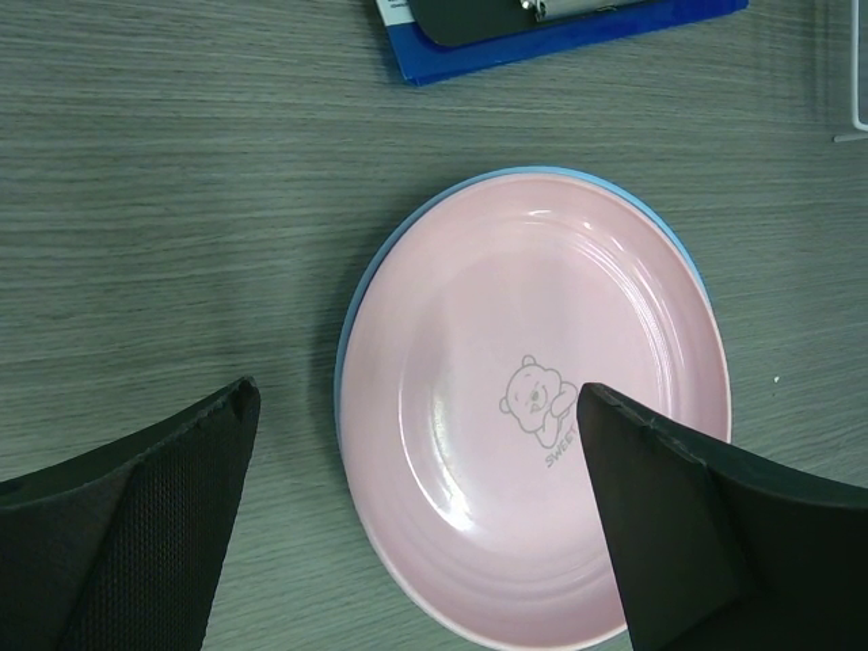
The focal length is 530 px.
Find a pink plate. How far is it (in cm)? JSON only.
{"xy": [475, 326], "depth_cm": 23.2}
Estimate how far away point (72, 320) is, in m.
0.189
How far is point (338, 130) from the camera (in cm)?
22.6
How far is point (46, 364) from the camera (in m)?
0.186
